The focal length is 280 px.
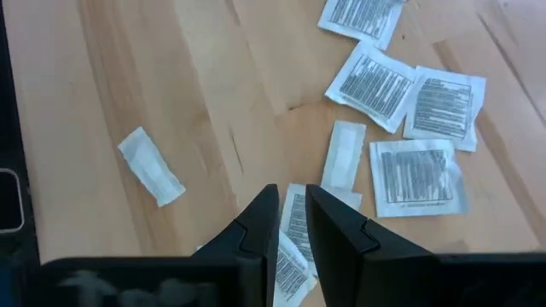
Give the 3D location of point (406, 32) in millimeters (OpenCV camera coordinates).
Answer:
(103, -92, 211)

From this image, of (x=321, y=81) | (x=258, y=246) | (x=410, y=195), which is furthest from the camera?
(x=321, y=81)

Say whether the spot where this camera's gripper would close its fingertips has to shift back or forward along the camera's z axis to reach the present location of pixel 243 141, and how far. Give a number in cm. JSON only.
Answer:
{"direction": "forward", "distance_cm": 8.9}

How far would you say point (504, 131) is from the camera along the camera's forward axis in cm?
19.2

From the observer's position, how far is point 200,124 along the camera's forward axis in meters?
0.203

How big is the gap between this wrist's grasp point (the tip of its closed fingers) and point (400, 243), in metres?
0.049

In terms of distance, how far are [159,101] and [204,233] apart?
103mm

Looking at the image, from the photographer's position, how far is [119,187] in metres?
0.195

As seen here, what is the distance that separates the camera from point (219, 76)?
0.690 feet

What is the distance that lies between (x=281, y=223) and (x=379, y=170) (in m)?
0.074

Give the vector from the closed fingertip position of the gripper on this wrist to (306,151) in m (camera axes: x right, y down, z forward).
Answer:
(0.014, -0.020, 0.086)

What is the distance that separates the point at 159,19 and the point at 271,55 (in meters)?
0.097

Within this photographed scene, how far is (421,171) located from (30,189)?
0.273 meters

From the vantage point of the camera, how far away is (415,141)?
190 millimetres

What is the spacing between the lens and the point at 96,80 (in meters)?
0.214

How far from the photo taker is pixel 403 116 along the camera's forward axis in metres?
0.196

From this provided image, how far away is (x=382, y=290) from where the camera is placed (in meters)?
0.053

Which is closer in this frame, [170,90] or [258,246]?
[258,246]

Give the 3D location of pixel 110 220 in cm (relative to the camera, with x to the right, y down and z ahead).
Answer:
(-11.1, 4.6, 19.0)

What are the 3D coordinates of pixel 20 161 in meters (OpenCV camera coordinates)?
(-0.183, 0.006, 0.201)

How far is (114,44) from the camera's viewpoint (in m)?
0.221

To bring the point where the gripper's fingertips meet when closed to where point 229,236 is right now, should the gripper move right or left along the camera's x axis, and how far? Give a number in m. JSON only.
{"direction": "left", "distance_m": 0.020}

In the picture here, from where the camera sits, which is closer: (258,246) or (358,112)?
(258,246)

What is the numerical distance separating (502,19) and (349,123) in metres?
0.146

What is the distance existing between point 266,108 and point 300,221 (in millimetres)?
82

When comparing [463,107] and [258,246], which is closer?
[258,246]

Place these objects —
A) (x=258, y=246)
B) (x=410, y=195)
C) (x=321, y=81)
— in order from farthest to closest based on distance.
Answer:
(x=321, y=81) > (x=410, y=195) > (x=258, y=246)
